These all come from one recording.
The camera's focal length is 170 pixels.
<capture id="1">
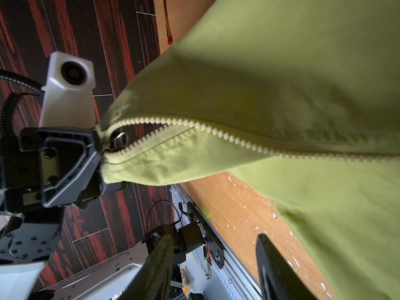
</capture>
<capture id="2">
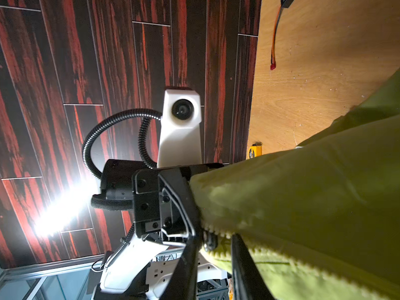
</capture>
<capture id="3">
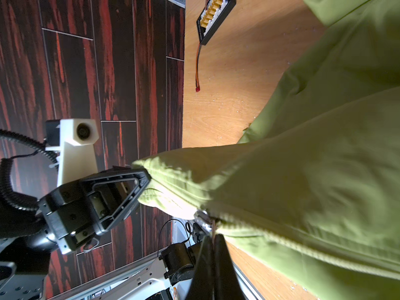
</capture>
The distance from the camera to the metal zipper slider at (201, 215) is 11.3 centimetres.
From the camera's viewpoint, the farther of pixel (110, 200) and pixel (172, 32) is pixel (172, 32).
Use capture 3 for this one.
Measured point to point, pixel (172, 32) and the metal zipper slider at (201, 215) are 70.3 centimetres apart.
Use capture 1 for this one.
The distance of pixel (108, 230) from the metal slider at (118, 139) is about 68.6 centimetres.
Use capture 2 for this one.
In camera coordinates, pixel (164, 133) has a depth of 17.4 centimetres.
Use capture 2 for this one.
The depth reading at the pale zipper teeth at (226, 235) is 10.0 centimetres.
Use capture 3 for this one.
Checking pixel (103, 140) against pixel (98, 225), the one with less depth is pixel (98, 225).
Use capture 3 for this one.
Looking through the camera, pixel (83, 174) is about 23.0 centimetres away.
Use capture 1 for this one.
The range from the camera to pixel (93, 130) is 13.2 centimetres.
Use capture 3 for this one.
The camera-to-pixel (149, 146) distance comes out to 69.6 centimetres.
